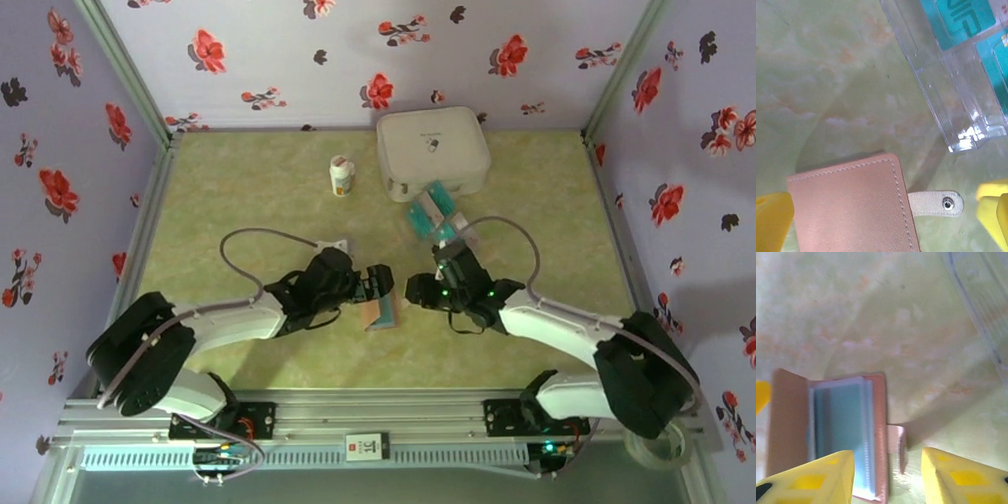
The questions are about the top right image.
| depth reading for the point at 832,31 | 17 centimetres |
| Euclidean distance the point at 774,101 to the point at 832,31 | 8 centimetres |
| the point at 922,149 observed depth | 21 centimetres |
| viewer distance to the point at 848,133 | 17 centimetres |
| the point at 774,101 z distance from camera | 14 centimetres |
